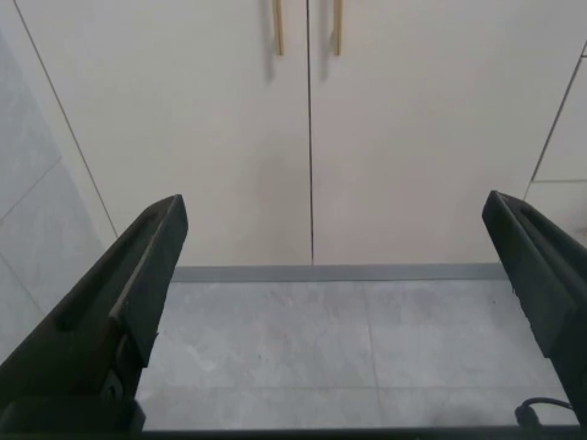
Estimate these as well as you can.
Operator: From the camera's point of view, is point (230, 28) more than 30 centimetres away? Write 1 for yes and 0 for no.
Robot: 1
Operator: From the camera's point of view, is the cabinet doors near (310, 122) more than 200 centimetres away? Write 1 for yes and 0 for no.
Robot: 0
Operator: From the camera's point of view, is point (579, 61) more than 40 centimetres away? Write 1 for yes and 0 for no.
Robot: 1
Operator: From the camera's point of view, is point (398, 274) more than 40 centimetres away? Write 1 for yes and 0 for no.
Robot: 1
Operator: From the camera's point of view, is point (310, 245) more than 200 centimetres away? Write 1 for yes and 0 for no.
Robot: 0
